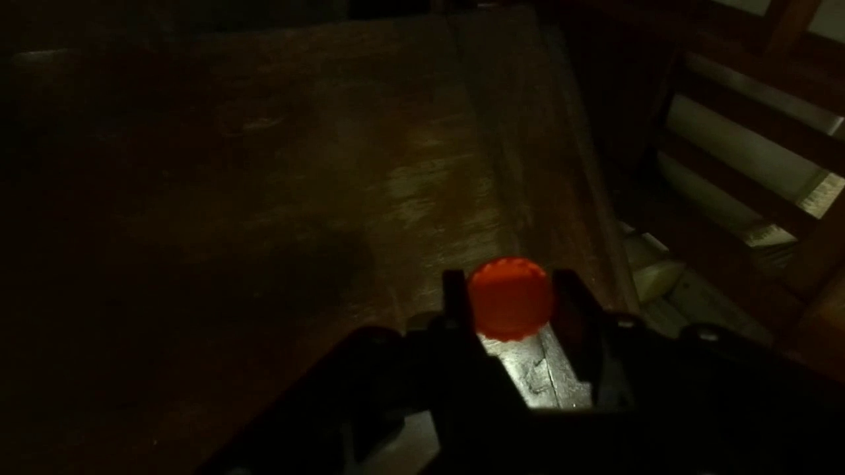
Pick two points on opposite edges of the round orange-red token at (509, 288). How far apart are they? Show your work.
Real size ≈ 2.9 cm
Endpoints: (503, 257), (520, 339)
Apparent size = √((520 - 503)² + (339 - 257)²) = 84 px
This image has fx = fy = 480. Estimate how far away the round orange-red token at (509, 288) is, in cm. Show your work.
Depth = focal length · real size / apparent size = 480 · 2.9 / 84 = 16.6 cm
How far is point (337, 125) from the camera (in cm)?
28.1
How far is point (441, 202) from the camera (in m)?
0.289
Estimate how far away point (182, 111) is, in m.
0.258
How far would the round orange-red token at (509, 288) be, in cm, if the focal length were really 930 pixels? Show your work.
Depth = focal length · real size / apparent size = 930 · 2.9 / 84 = 32.1 cm
